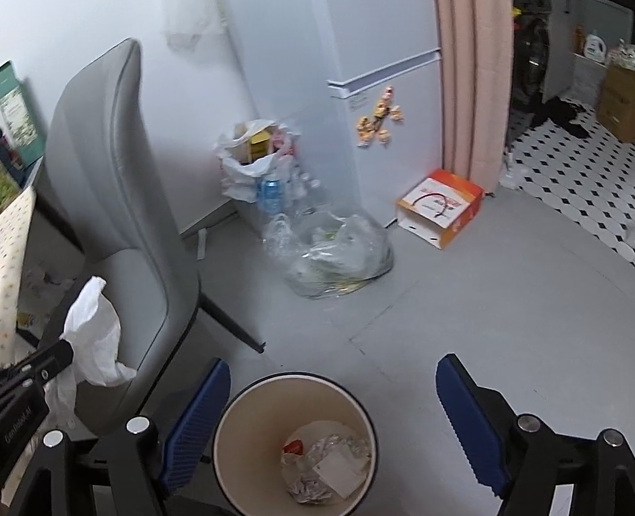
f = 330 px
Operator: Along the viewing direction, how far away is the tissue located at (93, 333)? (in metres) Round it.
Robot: 0.18 metres
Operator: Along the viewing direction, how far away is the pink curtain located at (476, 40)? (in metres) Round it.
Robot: 0.73 metres
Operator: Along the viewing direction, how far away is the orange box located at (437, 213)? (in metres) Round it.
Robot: 1.03 metres
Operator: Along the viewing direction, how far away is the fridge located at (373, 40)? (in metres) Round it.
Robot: 0.69 metres
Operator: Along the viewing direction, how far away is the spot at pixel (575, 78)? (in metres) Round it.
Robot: 1.55 metres
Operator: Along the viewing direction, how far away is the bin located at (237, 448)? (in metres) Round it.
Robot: 0.46 metres
